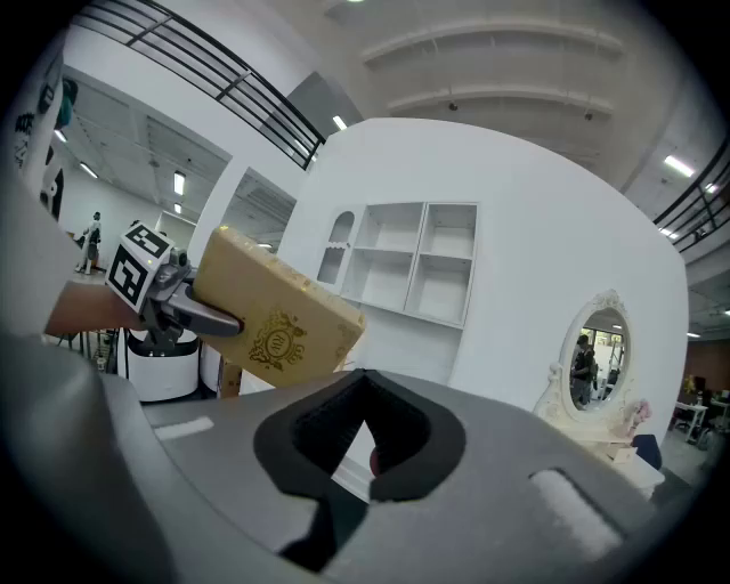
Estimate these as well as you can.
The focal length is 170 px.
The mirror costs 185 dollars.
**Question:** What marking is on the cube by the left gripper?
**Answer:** Black-and-white square tags

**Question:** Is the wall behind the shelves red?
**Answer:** No, the wall is white.

**Question:** I want to know how far the point at 205,322 is from the camera. Answer in inches. Format: JSON
**Answer:** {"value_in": 6.2}

**Question:** How far does the book located at 281,326 lie from the point of view of this shot, in inches? Format: JSON
**Answer:** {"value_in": 7.8}

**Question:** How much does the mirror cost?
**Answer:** The mirror costs 185 dollars.

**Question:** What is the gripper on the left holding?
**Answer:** It is holding a tan, box-like object.

**Question:** From where this photo was taken, how far away is the empty shelf located at 420,275, in inches? Format: JSON
**Answer:** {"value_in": 35.8}

**Question:** Say the depth of the point at 485,209. Answer in inches. Format: JSON
**Answer:** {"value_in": 36.2}

